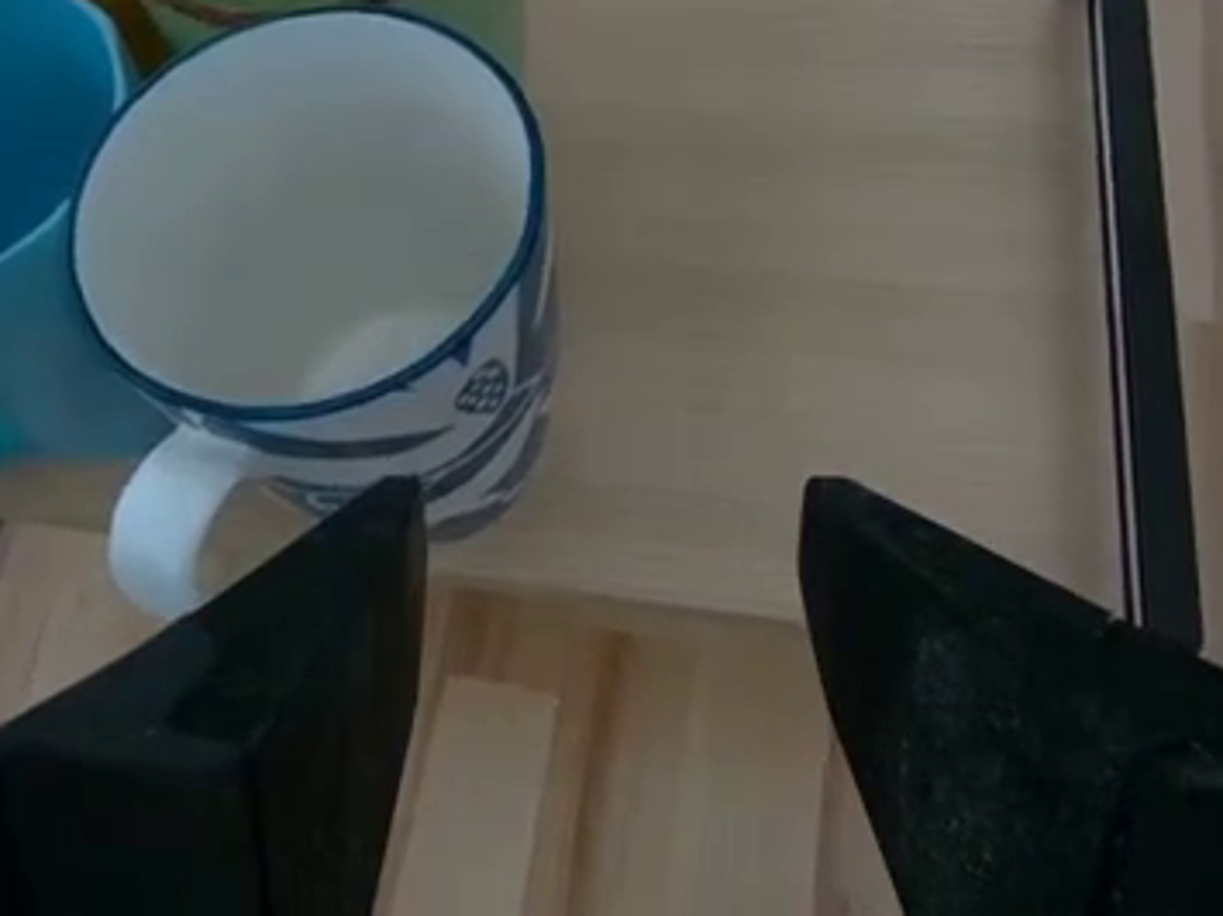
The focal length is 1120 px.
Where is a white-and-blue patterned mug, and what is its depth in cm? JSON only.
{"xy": [311, 235], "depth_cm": 21.8}
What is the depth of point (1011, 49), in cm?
31.8
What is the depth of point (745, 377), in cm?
28.1
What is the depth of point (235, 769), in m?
0.06
